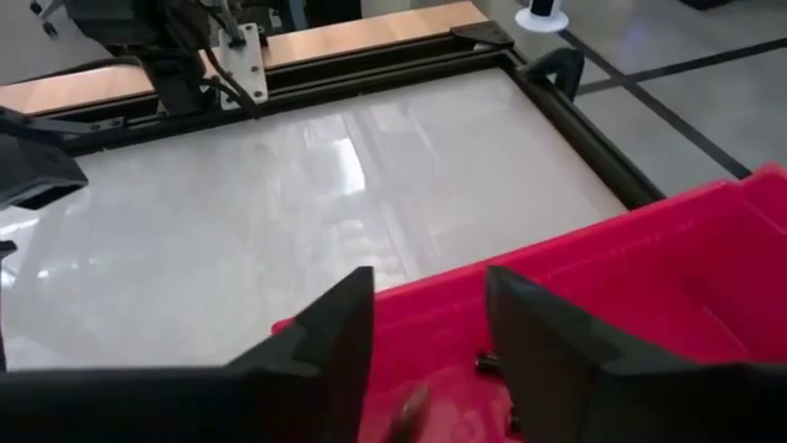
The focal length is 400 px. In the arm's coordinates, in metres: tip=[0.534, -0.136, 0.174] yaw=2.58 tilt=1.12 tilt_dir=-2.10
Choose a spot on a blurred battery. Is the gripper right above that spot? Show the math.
Blurred battery: at (412, 400)
Going straight down, the gripper lands: below the image
Offset right in the image ≈ -0.007 m
Offset up in the image ≈ 0.025 m
Image right, in the arm's axes = (cos(yaw), sin(yaw)) = (cos(2.58), sin(2.58)) = (-0.846, 0.533)
Image up, in the arm's axes = (-sin(yaw), cos(yaw)) = (-0.533, -0.846)
Move = offset right · image right + offset up · image up = -0.007 · (-0.846, 0.533) + 0.025 · (-0.533, -0.846) = (-0.007, -0.025) m
New position = tip + move = (0.534, -0.136) + (-0.007, -0.025) = (0.527, -0.161) m
Distance to move = √((-0.007)² + (-0.025)²) = 0.026 m
Lined up (within 0.02 m)? 0.026 ≥ 0.02, so no
